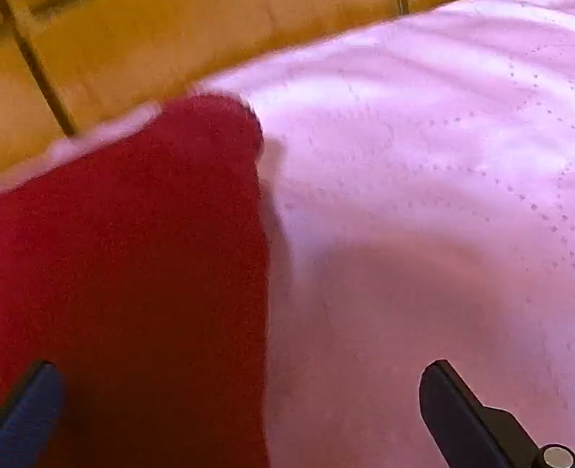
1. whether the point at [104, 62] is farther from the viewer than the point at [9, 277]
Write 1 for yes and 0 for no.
1
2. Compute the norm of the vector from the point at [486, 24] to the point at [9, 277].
about 45.2 cm
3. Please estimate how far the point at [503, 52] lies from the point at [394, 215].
about 23.0 cm
